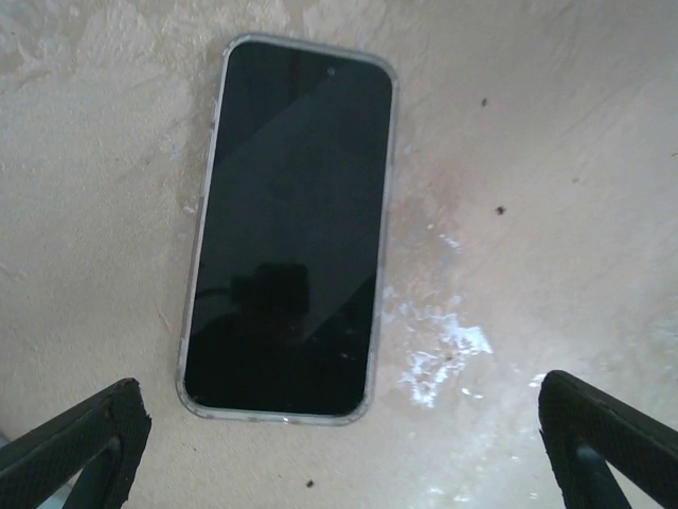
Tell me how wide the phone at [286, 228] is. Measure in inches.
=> 2.9
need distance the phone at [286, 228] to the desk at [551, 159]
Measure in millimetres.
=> 137
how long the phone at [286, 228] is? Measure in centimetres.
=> 15.3
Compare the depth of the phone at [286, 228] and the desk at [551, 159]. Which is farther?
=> desk
